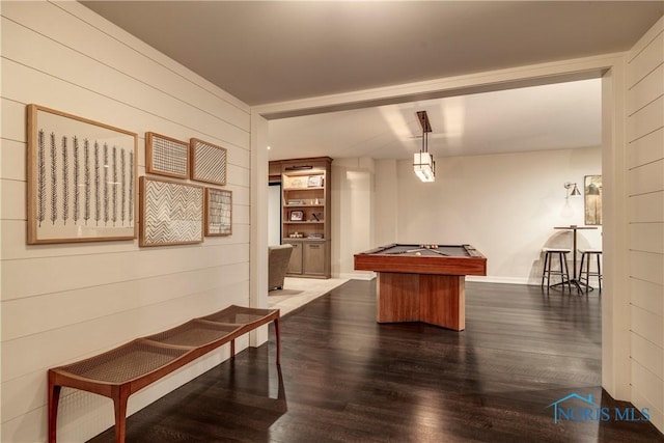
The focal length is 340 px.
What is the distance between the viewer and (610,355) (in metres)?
2.29

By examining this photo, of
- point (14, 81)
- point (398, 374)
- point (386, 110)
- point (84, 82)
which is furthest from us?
point (386, 110)

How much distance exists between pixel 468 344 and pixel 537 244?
13.9 ft

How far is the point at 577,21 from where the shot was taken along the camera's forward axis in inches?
75.0

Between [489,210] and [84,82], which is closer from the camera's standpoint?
[84,82]

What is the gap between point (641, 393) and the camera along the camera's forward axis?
2090 mm

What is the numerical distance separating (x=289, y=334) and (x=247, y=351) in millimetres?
530

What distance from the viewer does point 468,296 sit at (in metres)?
5.40

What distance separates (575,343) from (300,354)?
8.73ft

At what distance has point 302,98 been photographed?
307cm

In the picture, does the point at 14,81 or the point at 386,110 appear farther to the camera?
the point at 386,110

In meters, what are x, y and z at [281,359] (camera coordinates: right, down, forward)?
(-0.44, 1.19, 2.91)

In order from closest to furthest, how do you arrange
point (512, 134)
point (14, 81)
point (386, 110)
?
point (14, 81), point (386, 110), point (512, 134)

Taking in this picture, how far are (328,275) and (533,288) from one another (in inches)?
152

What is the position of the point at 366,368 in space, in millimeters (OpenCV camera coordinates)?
(282, 1194, 2729)

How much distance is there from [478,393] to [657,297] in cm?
120

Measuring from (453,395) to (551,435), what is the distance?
57cm

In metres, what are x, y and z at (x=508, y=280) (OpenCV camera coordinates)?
(3.46, 1.16, 6.59)

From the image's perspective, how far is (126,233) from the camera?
6.68 ft

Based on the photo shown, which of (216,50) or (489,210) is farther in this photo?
(489,210)

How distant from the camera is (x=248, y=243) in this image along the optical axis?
3.29m

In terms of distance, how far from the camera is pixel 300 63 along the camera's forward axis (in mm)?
2432

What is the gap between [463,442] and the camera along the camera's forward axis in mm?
1798
